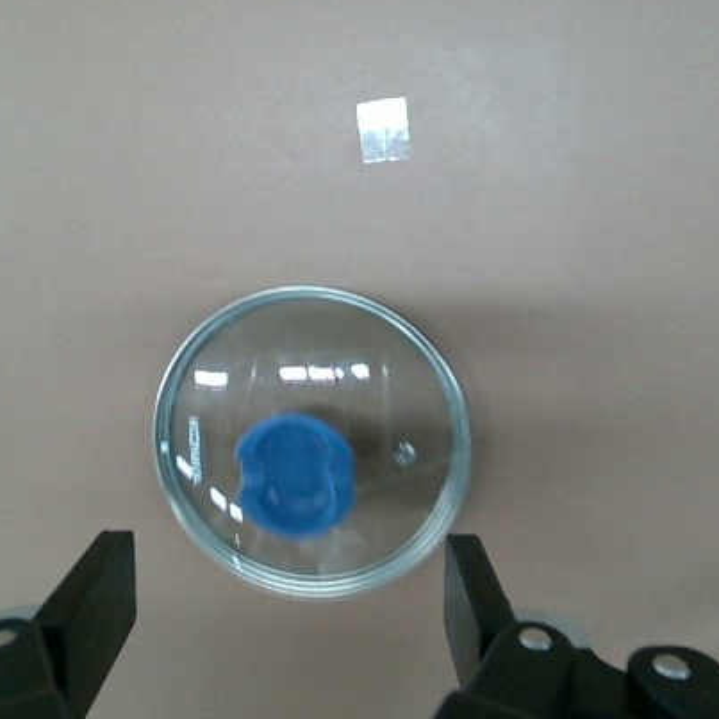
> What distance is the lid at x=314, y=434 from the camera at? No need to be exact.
0.32 meters.
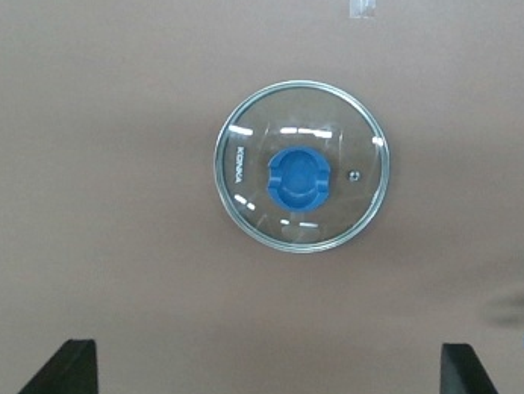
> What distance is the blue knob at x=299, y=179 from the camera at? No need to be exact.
0.53 meters.
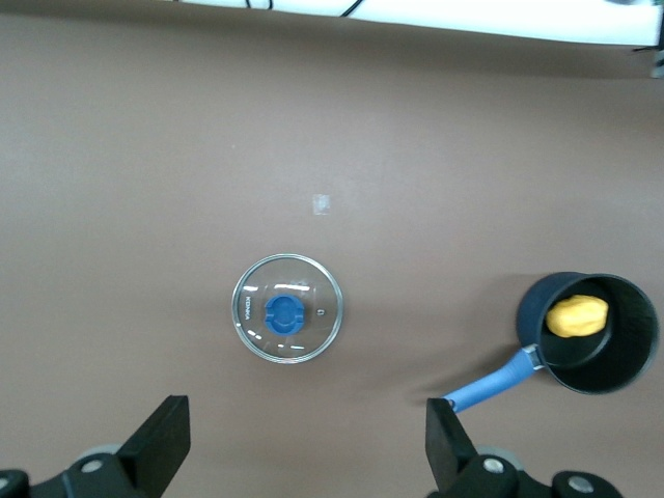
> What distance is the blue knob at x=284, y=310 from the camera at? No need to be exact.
0.58 meters.
